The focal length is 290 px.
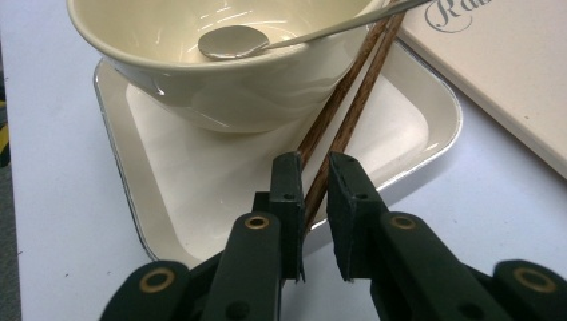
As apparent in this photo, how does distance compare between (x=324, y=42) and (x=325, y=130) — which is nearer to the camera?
(x=324, y=42)

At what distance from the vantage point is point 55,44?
0.640ft

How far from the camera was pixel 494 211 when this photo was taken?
0.123 meters

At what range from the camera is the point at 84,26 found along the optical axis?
0.310ft

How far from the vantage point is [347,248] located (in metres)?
0.077

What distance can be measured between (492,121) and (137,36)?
0.584ft

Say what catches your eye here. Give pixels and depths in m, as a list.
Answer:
- cream bowl (221, 72): 0.080 m
- wooden chopsticks (349, 117): 0.141 m
- spoon (234, 42): 0.154 m
- square plate (428, 127): 0.143 m

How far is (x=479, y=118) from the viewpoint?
14.7 centimetres

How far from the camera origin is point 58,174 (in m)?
0.145

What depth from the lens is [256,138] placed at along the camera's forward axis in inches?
5.73

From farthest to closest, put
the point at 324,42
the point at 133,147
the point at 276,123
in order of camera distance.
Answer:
1. the point at 133,147
2. the point at 276,123
3. the point at 324,42

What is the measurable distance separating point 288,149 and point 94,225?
0.095 metres

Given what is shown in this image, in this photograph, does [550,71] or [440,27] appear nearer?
[550,71]

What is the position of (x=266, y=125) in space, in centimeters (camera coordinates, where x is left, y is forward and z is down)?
(0.6, 11.2, -1.3)

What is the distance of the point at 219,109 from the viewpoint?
3.90 inches

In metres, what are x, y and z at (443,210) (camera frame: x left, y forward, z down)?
(-0.069, 0.125, 0.022)

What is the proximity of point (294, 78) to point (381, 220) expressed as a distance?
49 mm

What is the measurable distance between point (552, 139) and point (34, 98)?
0.920ft
